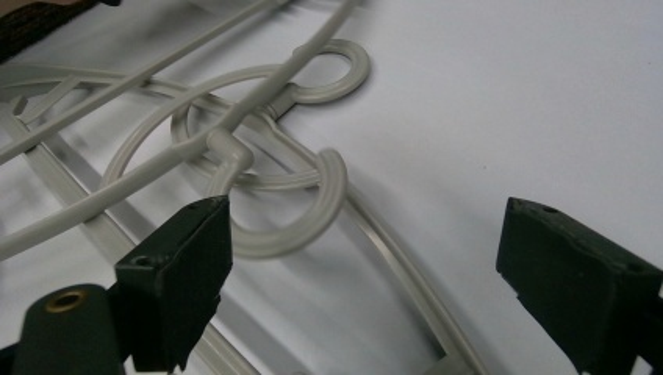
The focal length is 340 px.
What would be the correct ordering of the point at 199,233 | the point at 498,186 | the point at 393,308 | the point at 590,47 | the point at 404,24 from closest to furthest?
the point at 199,233
the point at 393,308
the point at 498,186
the point at 590,47
the point at 404,24

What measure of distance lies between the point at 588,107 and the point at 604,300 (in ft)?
0.53

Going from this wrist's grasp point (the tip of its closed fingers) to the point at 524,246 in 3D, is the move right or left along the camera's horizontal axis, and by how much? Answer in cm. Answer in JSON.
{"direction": "right", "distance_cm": 4.0}

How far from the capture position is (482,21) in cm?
22.8

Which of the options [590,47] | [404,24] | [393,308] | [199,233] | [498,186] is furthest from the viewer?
[404,24]

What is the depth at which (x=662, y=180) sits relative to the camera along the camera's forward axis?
0.15 metres

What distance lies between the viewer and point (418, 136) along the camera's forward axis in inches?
7.43

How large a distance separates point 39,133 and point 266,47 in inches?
6.62

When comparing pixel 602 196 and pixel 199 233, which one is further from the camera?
pixel 602 196

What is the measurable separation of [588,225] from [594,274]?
0.11 metres

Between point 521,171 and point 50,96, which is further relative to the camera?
point 50,96

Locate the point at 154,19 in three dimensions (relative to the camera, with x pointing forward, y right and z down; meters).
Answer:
(0.299, -0.157, -0.149)

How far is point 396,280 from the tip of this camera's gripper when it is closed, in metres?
0.06

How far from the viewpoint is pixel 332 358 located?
13.9 cm

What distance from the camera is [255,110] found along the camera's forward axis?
7.99 inches

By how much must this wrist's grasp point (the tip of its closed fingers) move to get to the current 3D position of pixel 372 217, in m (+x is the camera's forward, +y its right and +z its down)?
(0.052, 0.011, 0.008)

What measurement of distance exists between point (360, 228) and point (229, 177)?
72mm

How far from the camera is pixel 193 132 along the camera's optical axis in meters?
0.22

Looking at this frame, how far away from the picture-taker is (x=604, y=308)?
0.205ft

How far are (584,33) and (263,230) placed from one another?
22.6 cm

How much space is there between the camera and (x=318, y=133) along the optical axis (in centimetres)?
20.1

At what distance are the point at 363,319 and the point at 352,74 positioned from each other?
0.15 metres

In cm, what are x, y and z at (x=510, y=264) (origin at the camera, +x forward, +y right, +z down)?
(9.1, 4.8, 2.1)

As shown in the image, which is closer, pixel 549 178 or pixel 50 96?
pixel 549 178

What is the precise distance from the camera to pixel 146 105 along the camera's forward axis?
241mm

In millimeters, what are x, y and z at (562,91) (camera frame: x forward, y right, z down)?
(189, 129, -54)

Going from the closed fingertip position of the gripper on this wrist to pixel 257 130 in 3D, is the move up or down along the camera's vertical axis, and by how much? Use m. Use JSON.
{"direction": "up", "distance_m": 0.040}
